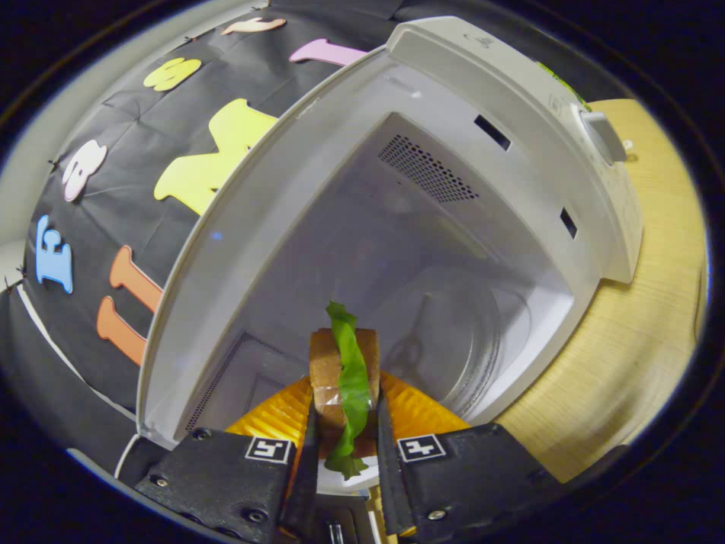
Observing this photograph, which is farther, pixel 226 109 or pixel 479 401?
pixel 226 109

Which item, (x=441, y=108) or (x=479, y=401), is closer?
(x=441, y=108)

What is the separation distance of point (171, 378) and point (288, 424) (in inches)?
2.62

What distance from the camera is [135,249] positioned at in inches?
14.88

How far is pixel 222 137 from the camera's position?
431 mm

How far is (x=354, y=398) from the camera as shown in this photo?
0.093 metres

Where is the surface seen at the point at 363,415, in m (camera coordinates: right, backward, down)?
(0.002, -0.089, 0.071)

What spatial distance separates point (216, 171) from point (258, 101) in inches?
9.52

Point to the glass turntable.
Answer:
[472, 340]

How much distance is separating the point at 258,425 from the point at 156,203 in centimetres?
60.4

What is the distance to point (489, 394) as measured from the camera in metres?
0.137

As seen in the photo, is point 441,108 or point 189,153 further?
point 189,153

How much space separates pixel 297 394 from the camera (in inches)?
4.03

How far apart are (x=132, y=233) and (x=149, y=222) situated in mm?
61

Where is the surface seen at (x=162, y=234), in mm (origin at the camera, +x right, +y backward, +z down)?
(-438, -399, -100)

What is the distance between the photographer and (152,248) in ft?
1.285

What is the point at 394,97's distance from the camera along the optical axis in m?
0.080

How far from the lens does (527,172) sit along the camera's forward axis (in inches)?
4.05

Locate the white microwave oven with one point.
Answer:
(532,111)
